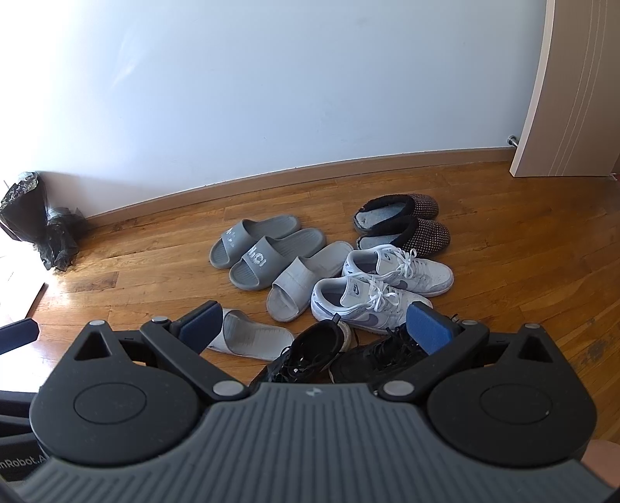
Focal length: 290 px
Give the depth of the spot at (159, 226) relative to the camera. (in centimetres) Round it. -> Around 94 cm.
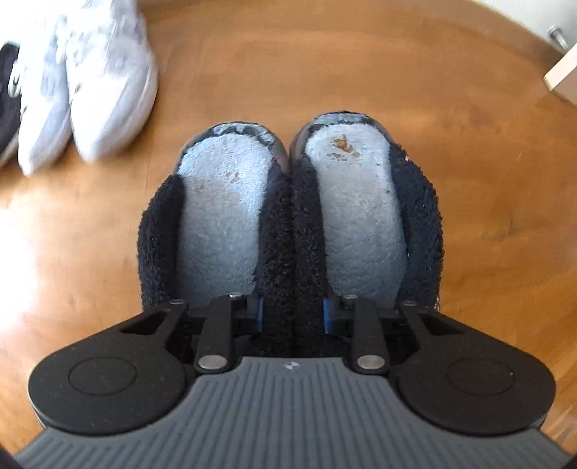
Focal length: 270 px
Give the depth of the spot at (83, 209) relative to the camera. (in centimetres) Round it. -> Around 22 cm.
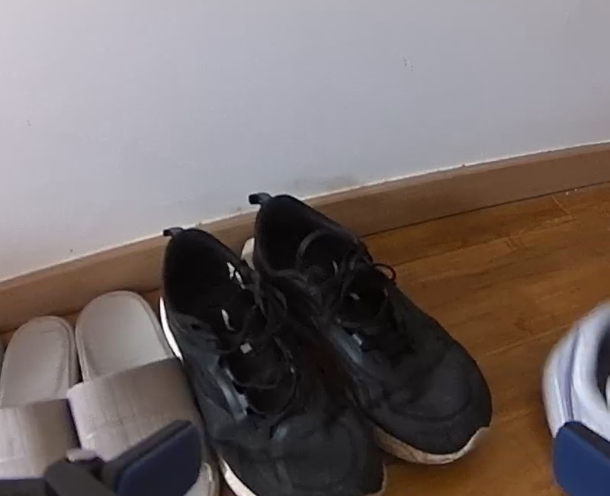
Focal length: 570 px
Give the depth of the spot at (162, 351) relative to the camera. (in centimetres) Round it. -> Around 45 cm.
